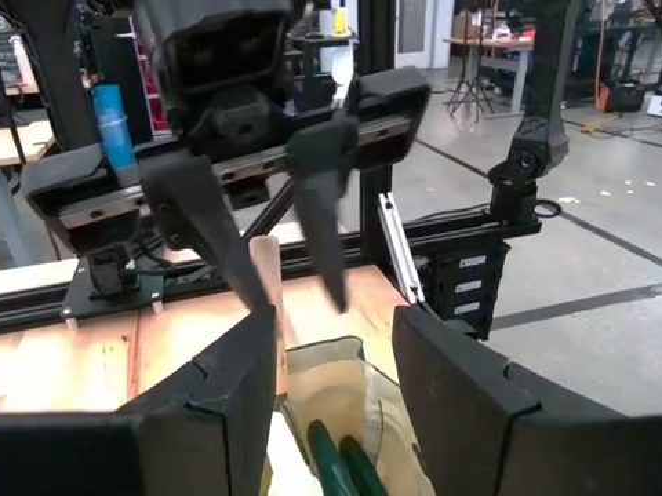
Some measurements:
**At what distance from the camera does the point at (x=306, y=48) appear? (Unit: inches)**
149.1

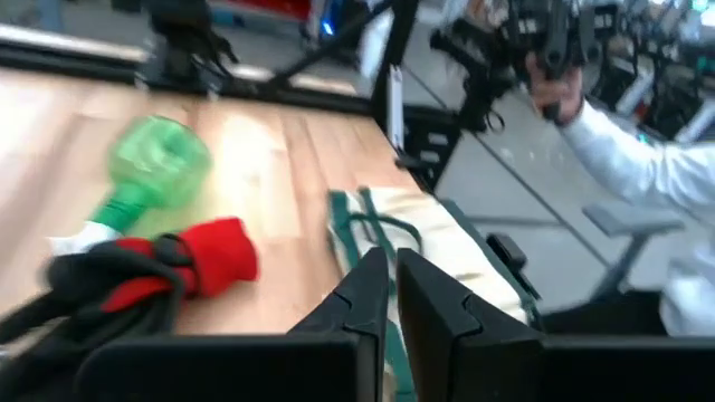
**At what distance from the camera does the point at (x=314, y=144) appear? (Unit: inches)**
23.3

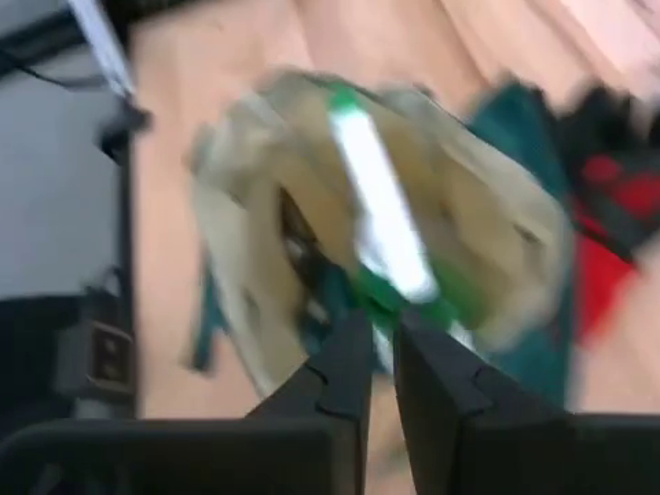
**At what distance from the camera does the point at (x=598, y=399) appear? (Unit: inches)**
10.1

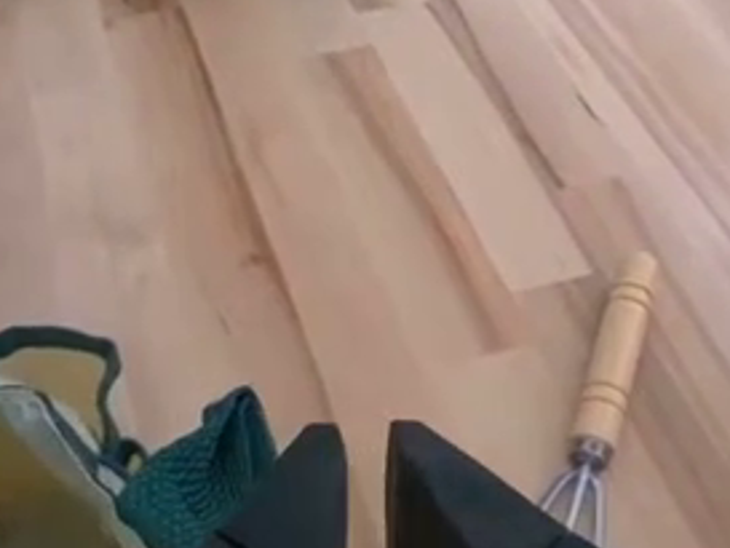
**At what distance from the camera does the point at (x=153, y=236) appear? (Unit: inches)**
15.4

